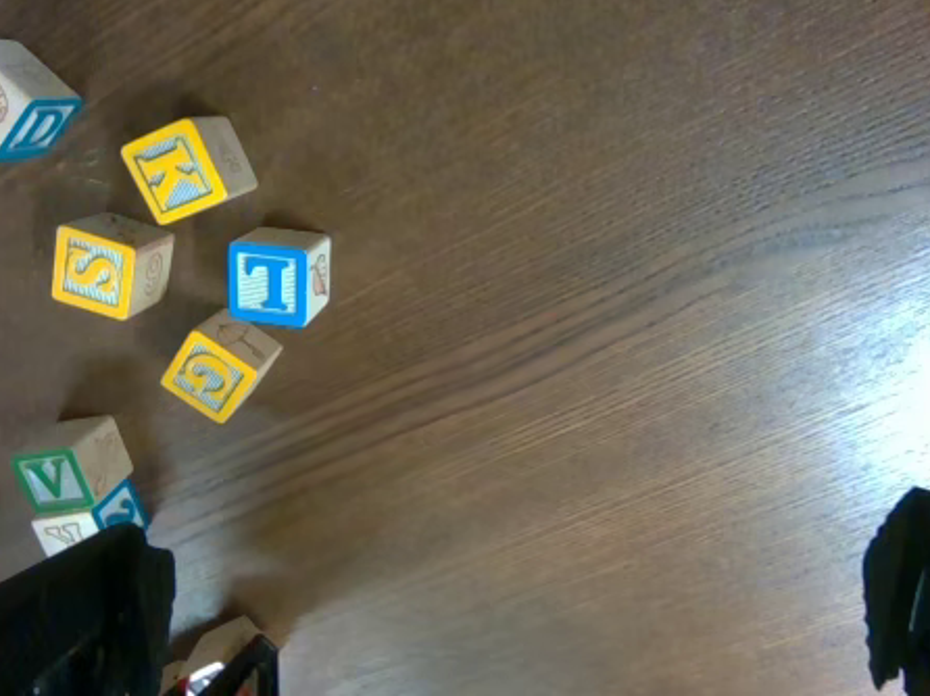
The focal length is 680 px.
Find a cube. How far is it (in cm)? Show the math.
Location: (111, 251)
Endpoints: (98, 314), (122, 217)
Span in pixels = sqrt((122 - 98)**2 + (314 - 217)**2) = 100 px
True span ~ 4.0 cm
Depth = focal length * true span / span in pixels = 680 * 4.0 / 100 = 27.2 cm
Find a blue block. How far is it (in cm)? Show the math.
Location: (265, 267)
Endpoints: (227, 281), (308, 289)
Span in pixels = sqrt((308 - 227)**2 + (289 - 281)**2) = 81 px
True span ~ 3.1 cm
Depth = focal length * true span / span in pixels = 680 * 3.1 / 81 = 26.0 cm
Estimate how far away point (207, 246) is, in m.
0.283
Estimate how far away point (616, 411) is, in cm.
29.6
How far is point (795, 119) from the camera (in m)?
0.253
